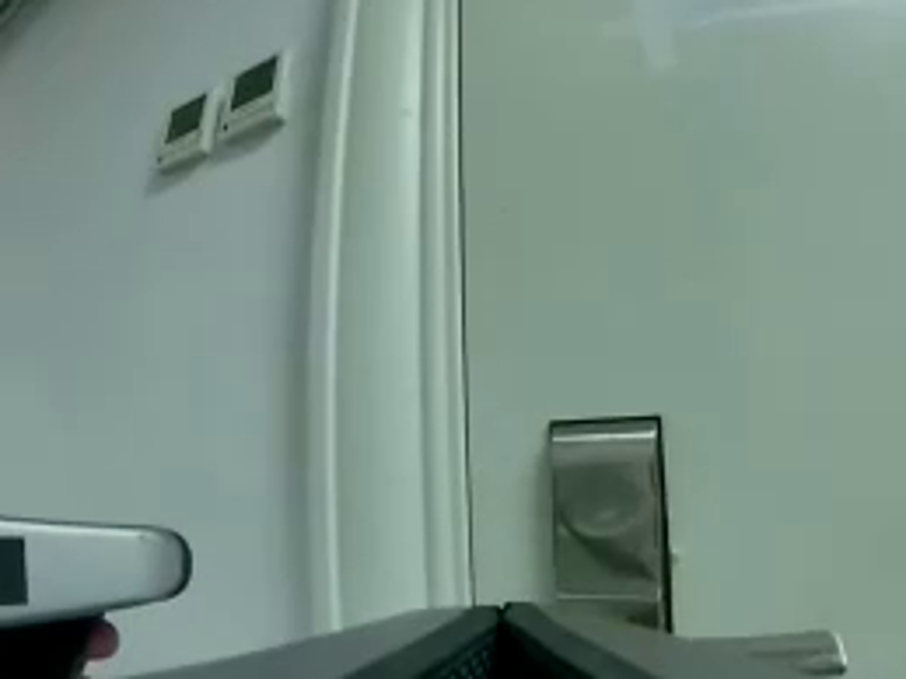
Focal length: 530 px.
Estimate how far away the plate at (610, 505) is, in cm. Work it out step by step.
Physical size ≈ 7.1 cm
Edges: (549, 527), (668, 524)
Apparent size = √((668 − 549)² + (527 − 524)²) = 119 px
Depth = focal length × physical size / apparent size = 530 × 7.1 / 119 = 31.6 cm
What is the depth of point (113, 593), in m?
0.124
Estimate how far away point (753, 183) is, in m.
0.304
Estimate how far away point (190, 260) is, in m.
0.488
